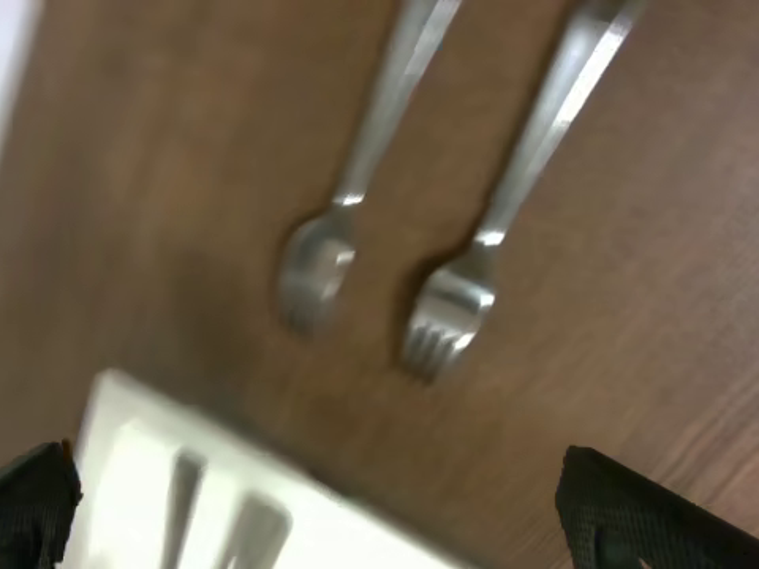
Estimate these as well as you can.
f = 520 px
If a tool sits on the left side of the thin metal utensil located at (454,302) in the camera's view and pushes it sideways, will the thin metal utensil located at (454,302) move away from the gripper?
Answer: yes
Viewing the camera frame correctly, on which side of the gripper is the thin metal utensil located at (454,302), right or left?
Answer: right
